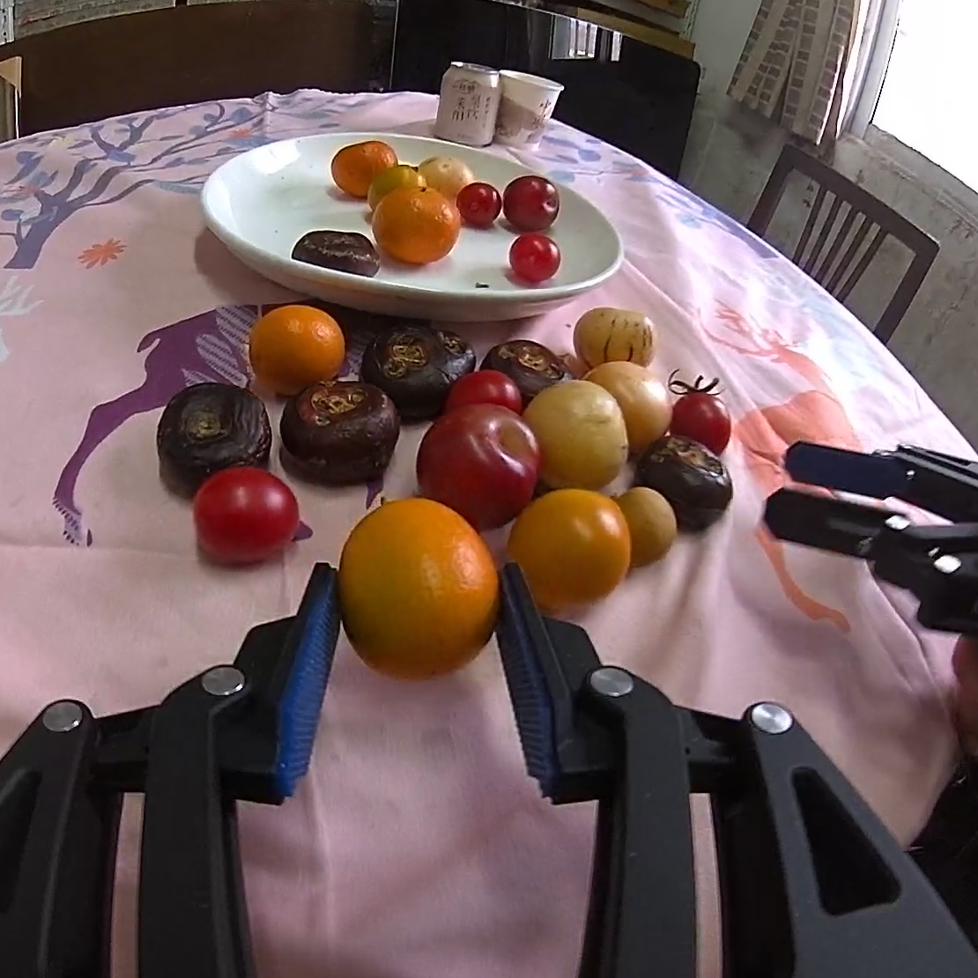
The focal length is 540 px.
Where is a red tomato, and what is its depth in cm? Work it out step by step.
Pixel: (244, 507)
Edge pixels: (243, 467), (249, 562)
Apparent size = sqrt((249 - 243)**2 + (562 - 467)**2) = 95 px
Physical size ~ 2.8 cm
Distance = focal length * physical size / apparent size = 540 * 2.8 / 95 = 15.9 cm
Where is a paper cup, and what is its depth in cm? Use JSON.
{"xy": [528, 99], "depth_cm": 48.8}
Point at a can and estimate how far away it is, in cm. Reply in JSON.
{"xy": [469, 94], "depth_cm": 47.5}
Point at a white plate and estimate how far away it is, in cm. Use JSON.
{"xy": [273, 194], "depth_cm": 32.3}
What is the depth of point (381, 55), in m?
1.04
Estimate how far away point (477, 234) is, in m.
0.33
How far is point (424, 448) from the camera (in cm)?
16.5
